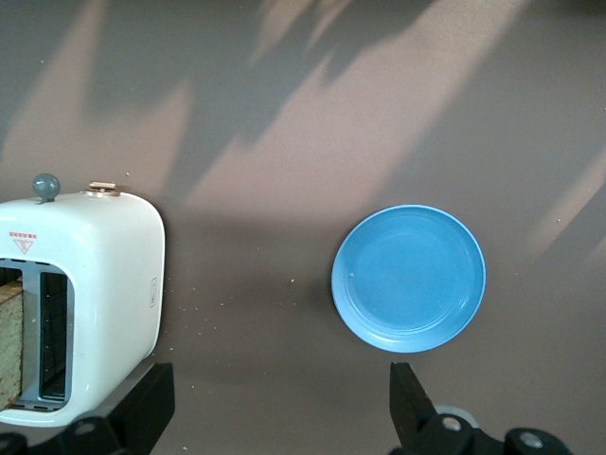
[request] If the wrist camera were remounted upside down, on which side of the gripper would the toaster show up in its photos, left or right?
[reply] right
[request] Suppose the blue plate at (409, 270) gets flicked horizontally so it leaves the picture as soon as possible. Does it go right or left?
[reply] right
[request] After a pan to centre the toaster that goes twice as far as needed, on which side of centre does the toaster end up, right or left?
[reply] right
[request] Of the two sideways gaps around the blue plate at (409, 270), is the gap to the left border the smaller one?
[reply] no
